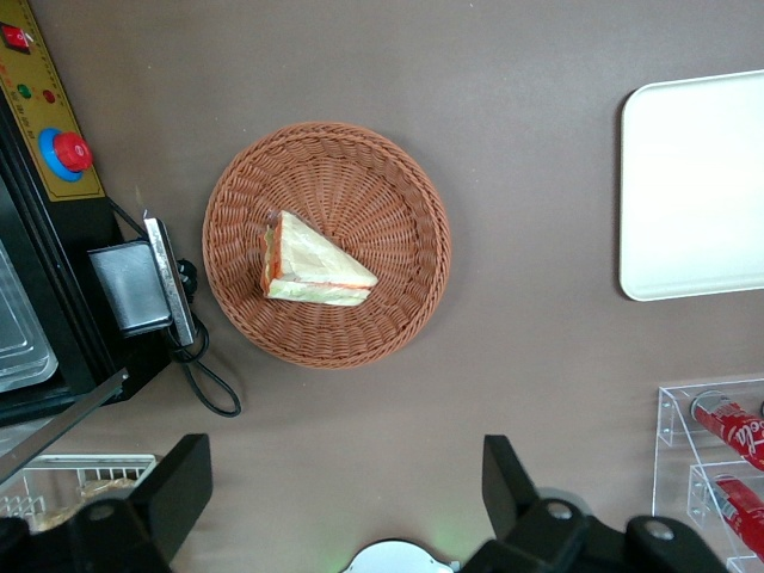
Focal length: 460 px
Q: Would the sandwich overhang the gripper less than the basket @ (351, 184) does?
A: yes
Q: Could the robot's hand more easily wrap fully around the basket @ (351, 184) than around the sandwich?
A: no
